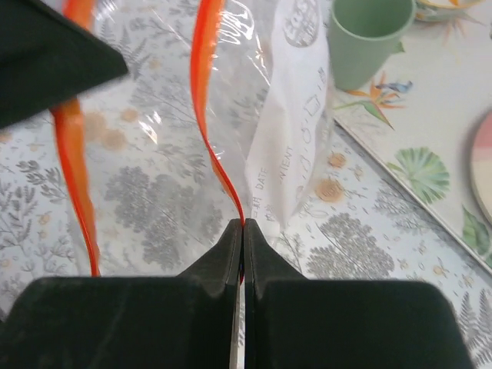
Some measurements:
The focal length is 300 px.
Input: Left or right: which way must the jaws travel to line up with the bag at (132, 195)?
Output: Left.
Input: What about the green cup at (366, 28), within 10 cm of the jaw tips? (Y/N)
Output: N.
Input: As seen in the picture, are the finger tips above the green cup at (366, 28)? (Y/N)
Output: N.
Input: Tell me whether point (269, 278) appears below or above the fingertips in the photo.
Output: Below.
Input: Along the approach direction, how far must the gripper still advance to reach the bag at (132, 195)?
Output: 15.0 cm.
